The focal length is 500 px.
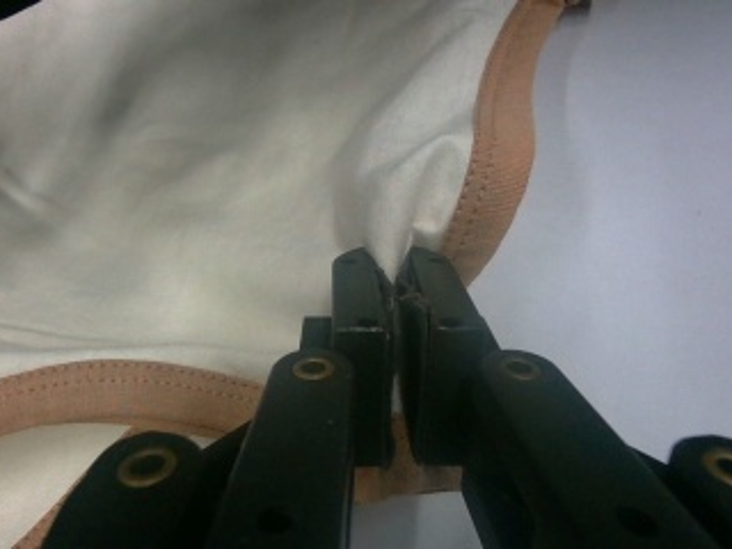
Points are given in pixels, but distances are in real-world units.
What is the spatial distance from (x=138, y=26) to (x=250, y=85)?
0.056 meters

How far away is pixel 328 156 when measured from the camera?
0.155 m

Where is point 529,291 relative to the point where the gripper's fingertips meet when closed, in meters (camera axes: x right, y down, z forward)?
(0.038, -0.003, 0.015)

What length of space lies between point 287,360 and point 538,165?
97 millimetres

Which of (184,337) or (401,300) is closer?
(401,300)

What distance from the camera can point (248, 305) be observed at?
0.442 feet

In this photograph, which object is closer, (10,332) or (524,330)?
(524,330)

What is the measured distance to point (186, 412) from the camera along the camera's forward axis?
0.112m

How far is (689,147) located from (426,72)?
2.85 inches

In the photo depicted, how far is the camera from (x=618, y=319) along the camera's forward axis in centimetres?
12.3

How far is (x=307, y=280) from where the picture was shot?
13.2 cm

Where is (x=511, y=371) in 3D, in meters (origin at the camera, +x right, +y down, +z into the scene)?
(0.021, 0.014, 0.072)

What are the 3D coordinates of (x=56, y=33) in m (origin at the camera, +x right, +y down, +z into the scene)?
(-0.124, -0.097, 0.191)

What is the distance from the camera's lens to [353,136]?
151mm

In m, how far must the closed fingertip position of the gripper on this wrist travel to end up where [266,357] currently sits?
0.033

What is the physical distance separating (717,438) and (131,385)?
11.4 centimetres

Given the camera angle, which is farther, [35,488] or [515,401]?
[35,488]

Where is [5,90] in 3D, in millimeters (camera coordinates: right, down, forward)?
(-142, -72, 187)

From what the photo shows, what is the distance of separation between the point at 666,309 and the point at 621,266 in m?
0.014

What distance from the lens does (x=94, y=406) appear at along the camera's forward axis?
11.7cm

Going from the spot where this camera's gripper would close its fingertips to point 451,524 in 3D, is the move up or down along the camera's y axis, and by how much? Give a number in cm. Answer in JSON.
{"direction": "down", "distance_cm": 4.4}

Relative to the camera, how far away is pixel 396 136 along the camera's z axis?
13.4 centimetres

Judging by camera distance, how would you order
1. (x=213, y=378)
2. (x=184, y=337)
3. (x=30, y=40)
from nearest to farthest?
(x=213, y=378) < (x=184, y=337) < (x=30, y=40)

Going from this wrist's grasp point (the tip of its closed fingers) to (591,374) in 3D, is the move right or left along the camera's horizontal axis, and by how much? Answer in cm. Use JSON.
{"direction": "right", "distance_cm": 4.9}

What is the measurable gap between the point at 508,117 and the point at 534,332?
0.056m

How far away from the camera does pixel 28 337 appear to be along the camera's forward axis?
5.75 inches

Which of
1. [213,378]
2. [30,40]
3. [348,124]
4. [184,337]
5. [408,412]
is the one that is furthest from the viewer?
[30,40]
